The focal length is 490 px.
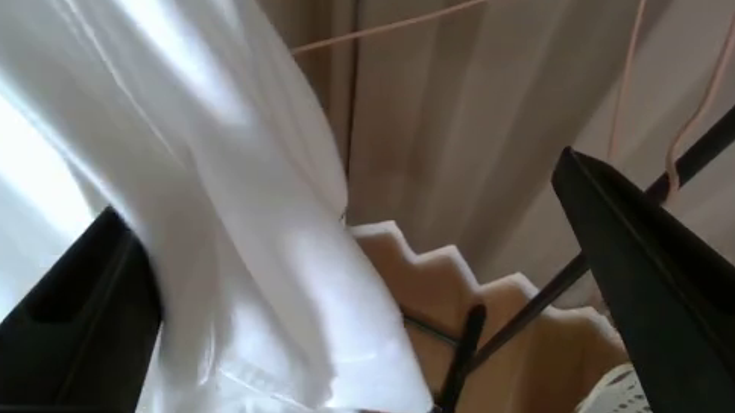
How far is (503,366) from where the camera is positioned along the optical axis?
4.239 ft

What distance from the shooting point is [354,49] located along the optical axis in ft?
2.773

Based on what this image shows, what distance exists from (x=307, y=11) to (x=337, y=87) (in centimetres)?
16.3

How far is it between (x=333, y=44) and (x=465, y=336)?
0.832 metres

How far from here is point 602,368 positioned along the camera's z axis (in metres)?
1.314

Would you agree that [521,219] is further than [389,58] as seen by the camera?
Yes

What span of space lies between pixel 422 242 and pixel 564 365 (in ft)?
1.571

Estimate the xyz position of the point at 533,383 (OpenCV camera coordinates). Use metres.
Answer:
(0.420, 0.447, 1.278)

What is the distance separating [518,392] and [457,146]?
0.679 metres

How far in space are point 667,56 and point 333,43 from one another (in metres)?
0.505

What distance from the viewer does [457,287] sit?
1.391m

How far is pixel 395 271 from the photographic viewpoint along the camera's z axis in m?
1.398

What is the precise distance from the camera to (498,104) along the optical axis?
0.853 m

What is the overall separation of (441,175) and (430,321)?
45.6 cm

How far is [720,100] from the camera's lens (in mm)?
694

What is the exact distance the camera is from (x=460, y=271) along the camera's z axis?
4.575 ft

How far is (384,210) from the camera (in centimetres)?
127.8

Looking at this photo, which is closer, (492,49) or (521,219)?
(492,49)

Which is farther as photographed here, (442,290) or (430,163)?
(442,290)

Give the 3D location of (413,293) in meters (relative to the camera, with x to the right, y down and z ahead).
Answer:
(0.127, 0.239, 1.369)

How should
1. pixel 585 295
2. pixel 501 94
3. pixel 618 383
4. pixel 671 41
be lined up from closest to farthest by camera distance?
pixel 671 41, pixel 501 94, pixel 618 383, pixel 585 295

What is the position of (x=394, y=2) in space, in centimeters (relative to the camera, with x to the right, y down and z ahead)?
(4.1, -31.4, 74.5)

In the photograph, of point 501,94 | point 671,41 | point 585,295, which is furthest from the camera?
point 585,295
